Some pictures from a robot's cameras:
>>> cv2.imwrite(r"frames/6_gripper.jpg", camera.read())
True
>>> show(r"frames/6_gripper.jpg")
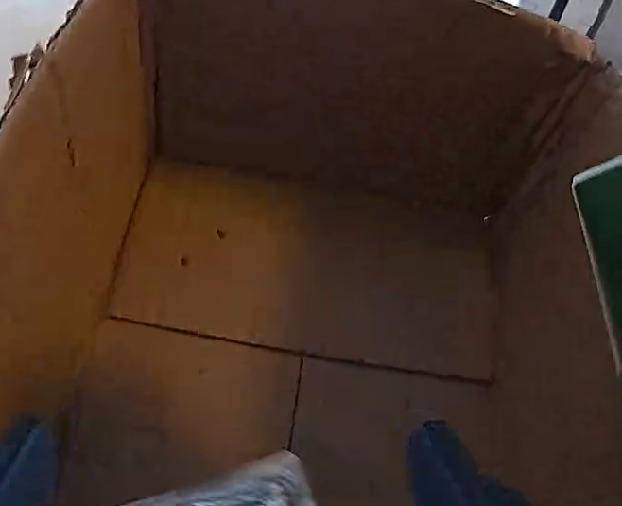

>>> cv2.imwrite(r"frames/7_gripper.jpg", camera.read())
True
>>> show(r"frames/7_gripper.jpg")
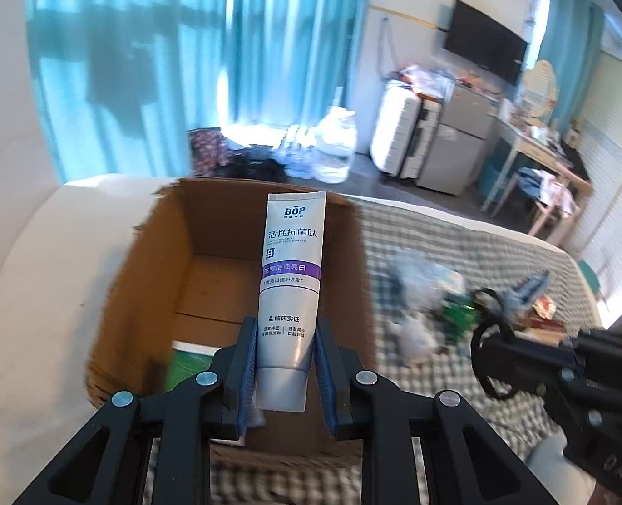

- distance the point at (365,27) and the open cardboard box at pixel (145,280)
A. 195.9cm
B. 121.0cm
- A
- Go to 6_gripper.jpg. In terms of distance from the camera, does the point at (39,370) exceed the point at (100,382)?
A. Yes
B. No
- B
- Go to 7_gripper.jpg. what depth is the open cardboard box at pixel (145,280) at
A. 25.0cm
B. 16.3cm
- A
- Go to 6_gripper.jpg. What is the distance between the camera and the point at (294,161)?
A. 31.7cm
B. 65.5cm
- A
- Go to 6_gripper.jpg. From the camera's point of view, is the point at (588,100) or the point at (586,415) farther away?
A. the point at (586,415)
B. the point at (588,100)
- B
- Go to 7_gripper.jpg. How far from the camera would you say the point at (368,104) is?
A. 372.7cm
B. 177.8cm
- B
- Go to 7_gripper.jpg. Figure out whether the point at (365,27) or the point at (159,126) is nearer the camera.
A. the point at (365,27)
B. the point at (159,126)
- B
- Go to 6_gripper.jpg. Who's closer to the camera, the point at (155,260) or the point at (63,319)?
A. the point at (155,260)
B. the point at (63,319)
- B
